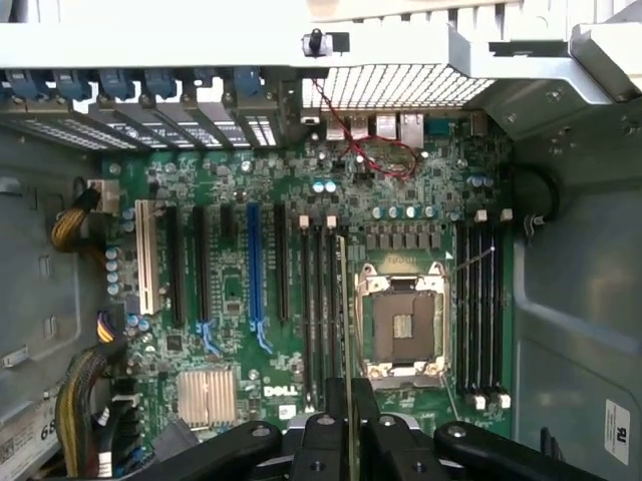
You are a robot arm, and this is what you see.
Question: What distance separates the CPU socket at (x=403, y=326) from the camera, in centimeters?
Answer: 31.8 centimeters.

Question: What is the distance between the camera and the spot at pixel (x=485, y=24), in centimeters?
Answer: 32.8 centimeters.

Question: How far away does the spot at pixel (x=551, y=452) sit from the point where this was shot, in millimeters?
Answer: 193 millimeters.

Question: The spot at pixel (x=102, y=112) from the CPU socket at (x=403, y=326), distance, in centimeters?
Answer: 25.3 centimeters.

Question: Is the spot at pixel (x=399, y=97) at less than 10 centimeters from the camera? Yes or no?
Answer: No.

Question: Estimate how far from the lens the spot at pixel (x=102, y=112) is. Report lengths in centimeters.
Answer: 20.2 centimeters.

